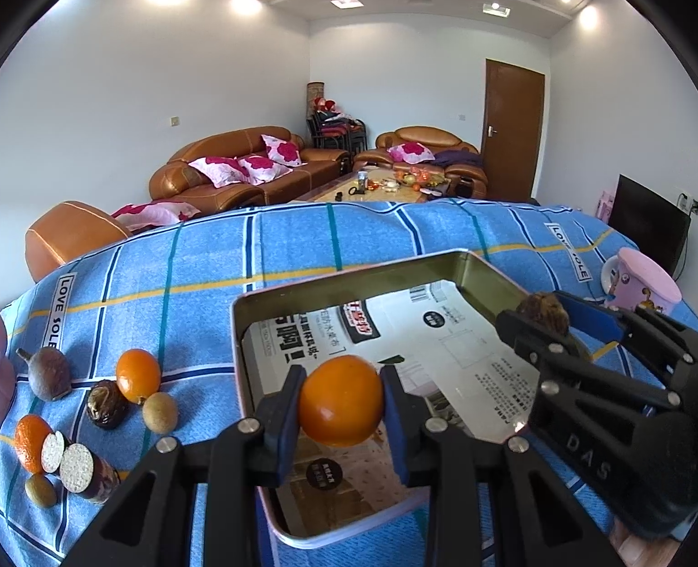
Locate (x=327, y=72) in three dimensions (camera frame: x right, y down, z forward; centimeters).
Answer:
(-30.1, -325.6, 334.7)

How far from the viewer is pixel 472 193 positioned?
2.704 m

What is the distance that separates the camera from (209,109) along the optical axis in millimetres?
2110

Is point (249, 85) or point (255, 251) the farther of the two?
point (249, 85)

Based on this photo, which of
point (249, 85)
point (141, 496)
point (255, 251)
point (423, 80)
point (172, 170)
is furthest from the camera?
point (423, 80)

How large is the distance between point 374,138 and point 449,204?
4021 millimetres

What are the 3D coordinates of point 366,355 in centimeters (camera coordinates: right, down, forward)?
(1.2, 5.0, 18.9)

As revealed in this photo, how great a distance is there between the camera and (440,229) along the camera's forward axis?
27.4 cm

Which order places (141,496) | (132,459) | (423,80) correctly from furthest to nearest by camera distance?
(423,80), (132,459), (141,496)

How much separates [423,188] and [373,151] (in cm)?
175.1

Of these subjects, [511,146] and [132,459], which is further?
[511,146]

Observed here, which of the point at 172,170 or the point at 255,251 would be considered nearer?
the point at 255,251

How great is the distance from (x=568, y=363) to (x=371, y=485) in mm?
110

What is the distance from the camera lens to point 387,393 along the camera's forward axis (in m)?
0.098

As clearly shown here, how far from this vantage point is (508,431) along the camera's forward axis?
133mm

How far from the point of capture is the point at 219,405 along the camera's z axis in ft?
0.497

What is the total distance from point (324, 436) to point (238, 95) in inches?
132.82

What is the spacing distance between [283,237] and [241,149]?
2.634 m

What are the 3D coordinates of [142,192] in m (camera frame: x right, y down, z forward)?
(-1.700, -0.795, 1.746)

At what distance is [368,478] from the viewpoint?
118 millimetres

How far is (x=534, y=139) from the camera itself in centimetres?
289.2

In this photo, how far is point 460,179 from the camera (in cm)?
268.4

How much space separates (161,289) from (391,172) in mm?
2120
